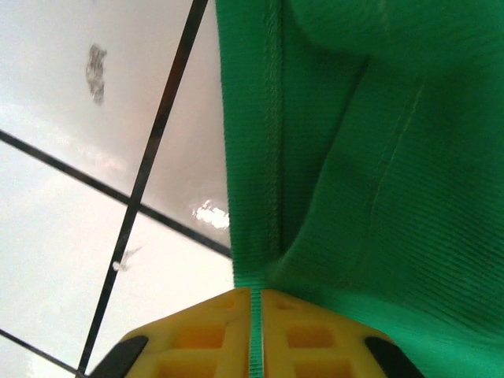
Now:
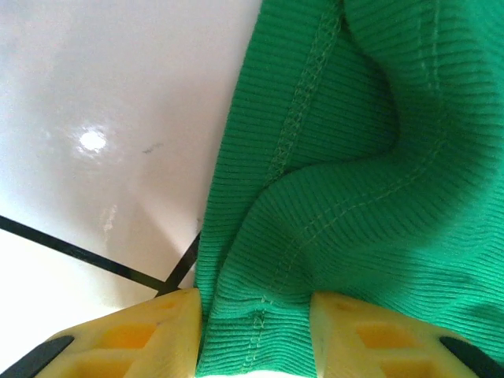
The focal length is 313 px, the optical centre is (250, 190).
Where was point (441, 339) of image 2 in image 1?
on the gripper
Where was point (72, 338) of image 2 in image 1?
on the gripper
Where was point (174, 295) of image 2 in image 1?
on the gripper
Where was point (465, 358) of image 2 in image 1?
on the gripper
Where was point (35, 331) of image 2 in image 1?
out of view
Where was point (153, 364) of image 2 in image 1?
on the gripper
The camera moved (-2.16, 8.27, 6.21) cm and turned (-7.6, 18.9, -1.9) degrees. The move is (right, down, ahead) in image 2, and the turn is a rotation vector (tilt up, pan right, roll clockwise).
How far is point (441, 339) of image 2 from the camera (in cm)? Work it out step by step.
Same point in image 1: it moves with the camera, so can't triangulate
Depth by eye: about 6.3 cm
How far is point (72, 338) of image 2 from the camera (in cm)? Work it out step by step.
Same point in image 1: it moves with the camera, so can't triangulate
Depth by eye: about 6.3 cm
